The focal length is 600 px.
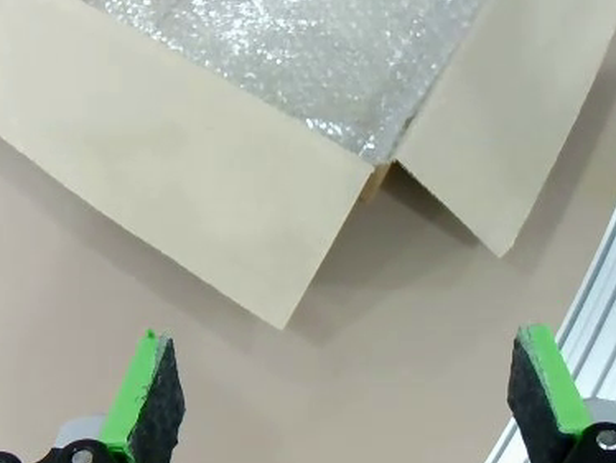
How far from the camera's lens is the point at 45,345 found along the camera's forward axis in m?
0.43

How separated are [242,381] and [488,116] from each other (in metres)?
0.25

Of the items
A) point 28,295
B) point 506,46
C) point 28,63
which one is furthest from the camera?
point 28,295

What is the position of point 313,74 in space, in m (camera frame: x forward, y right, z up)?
(0.441, 0.004, 0.118)

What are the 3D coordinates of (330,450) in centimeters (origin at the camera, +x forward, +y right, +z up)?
(41.2, 1.5, -15.8)

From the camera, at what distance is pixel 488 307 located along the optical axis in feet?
1.40

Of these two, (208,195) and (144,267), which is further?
(144,267)

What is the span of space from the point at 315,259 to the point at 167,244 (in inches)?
4.18

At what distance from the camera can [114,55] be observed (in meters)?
0.36

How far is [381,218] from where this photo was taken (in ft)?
1.44

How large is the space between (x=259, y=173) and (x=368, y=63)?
145mm

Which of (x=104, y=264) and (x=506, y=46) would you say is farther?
(x=104, y=264)

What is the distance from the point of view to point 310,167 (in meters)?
0.35

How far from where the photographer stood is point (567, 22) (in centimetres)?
38.7

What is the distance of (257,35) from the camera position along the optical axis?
0.45m

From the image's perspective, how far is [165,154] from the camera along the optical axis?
0.38 m

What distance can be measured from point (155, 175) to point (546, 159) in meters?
0.27

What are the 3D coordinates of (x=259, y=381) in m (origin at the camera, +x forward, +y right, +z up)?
(0.421, -0.035, -0.108)

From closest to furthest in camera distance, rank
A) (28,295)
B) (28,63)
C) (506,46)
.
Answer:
1. (506,46)
2. (28,63)
3. (28,295)

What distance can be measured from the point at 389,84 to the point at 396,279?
0.477ft

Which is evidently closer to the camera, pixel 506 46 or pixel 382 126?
pixel 506 46

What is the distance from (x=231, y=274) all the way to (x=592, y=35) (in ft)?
1.06

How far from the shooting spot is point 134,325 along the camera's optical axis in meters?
0.43
